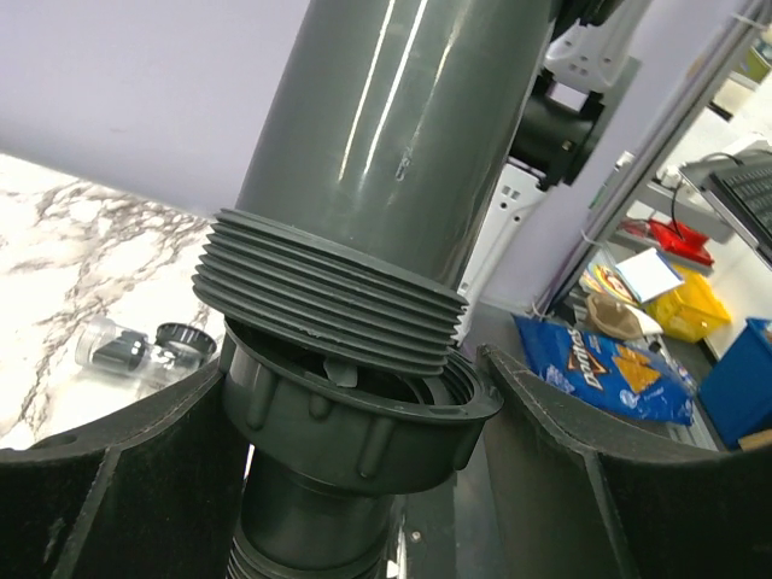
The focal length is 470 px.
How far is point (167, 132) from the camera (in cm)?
74.9
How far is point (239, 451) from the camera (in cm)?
12.0
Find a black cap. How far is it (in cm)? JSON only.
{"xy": [173, 334], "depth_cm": 52.0}
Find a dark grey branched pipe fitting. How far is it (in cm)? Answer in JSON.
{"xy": [339, 256], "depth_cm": 8.5}
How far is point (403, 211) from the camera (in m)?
0.09
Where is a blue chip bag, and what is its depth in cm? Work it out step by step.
Position in the image: (620, 379)
Edge pixels: (523, 346), (691, 402)
Span in pixels = √((691 - 523)² + (402 - 346)²) = 177 px
Physical span ≈ 29.3 cm
Distance from the camera = focal length × physical span / span in pixels = 470 × 29.3 / 177 = 77.8 cm
